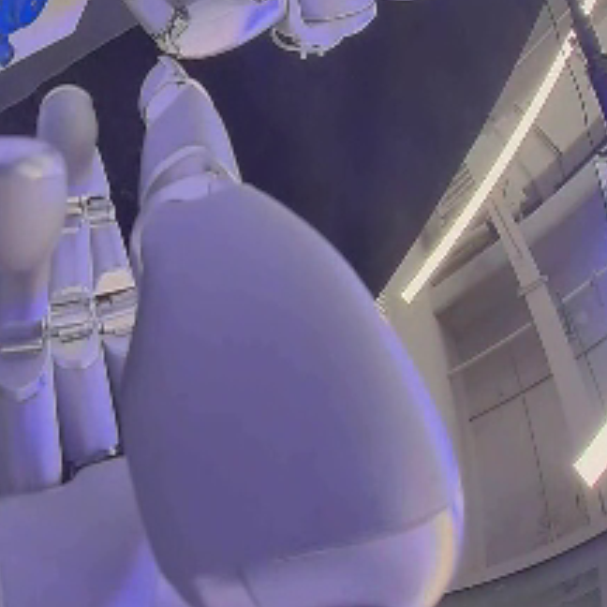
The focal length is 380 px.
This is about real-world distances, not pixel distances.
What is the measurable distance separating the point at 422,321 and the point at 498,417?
77.4 centimetres

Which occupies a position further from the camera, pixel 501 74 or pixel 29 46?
pixel 501 74

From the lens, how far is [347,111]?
1.00 m

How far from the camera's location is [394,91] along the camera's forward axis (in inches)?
39.94

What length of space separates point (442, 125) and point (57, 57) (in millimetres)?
1072

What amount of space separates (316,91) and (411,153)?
1.170 feet

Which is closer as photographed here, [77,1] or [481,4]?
[77,1]

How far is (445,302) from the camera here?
122.16 inches

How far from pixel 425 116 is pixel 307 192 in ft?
1.34

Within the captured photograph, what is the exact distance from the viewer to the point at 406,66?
98.5 centimetres

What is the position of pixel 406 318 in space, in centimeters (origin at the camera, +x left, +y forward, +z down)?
(-71.0, 265.6, 9.6)

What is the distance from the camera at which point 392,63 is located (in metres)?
0.97

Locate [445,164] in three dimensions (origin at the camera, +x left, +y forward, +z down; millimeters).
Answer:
(-472, 1182, -336)

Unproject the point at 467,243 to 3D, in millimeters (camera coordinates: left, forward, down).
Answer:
(-1375, 3077, -351)

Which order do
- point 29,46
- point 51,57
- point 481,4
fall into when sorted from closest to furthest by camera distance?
point 29,46
point 51,57
point 481,4

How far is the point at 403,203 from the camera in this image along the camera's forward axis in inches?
47.63

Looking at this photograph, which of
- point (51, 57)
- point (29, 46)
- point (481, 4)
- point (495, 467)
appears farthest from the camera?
point (495, 467)

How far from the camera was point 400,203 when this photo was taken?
1.21 meters

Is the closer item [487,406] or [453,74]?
[453,74]

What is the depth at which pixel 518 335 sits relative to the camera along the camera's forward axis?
250.6cm

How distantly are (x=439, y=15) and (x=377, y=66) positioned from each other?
8.82 inches

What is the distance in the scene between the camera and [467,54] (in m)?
1.01

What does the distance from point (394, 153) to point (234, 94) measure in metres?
0.51
